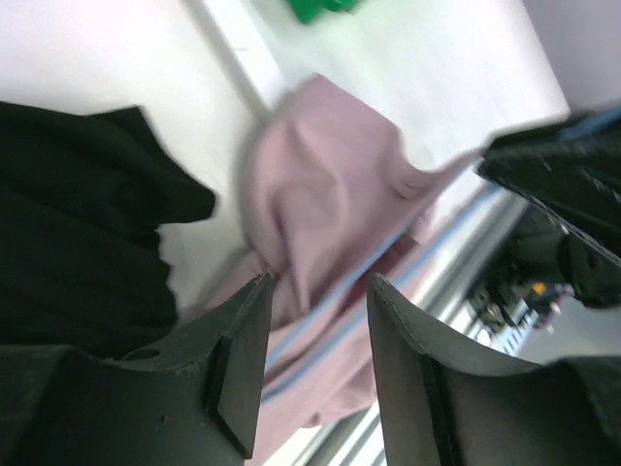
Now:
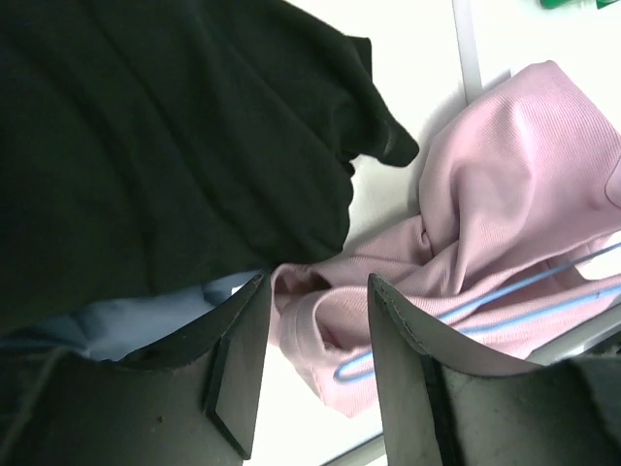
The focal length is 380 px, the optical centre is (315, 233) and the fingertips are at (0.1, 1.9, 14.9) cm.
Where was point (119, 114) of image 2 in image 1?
out of view
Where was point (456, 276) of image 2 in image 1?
[299, 296]
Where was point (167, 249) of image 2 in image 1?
out of view
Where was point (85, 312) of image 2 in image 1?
out of view
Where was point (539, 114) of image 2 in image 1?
[323, 123]
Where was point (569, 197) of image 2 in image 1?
[378, 186]
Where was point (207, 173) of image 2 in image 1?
out of view
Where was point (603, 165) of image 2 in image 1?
[392, 151]
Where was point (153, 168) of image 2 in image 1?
out of view
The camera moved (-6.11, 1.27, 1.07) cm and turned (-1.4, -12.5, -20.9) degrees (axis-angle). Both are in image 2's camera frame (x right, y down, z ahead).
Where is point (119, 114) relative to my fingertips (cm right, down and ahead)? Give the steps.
Match in image 1: out of view, so can't triangulate
Depth by eye: about 17.3 cm
Right of the camera = (x - centre x) * depth / focal length = (119 - 315) * 17.3 / 380 = -8.9 cm
Down from the camera = (y - centre y) * depth / focal length = (114 - 233) * 17.3 / 380 = -5.4 cm
From the fingertips = (right, down, depth) - fingertips = (-8.9, -5.4, 17.3) - (0.1, 1.9, 14.9) = (-9.0, -7.3, 2.4) cm
Between the fingers? no
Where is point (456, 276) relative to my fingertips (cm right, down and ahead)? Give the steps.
Match in image 1: (299, 296)
Lens distortion: small
With the camera's turn undone = (299, 296) rotated by (1.4, 12.5, 20.9) degrees = (361, 292)
Disparity in x = 361 - 456 = -95 px
Pixels from centre = 361 - 315 = 46 px
Depth = (focal length * move right - pixels from centre * move ahead) / disparity = (380 * (-6.11) - 46 * 1.07) / (-95) = (-2321.8 - 49.22) / (-95) = -2371.02 / (-95) = 25.0 cm
Right of the camera = (x - centre x) * depth / focal length = (456 - 315) * 25.0 / 380 = 9.3 cm
Down from the camera = (y - centre y) * depth / focal length = (276 - 233) * 25.0 / 380 = 2.8 cm
From the fingertips = (right, down, depth) - fingertips = (9.3, 2.8, 25.0) - (0.1, 1.9, 14.9) = (9.2, 0.9, 10.1) cm
Between the fingers? no
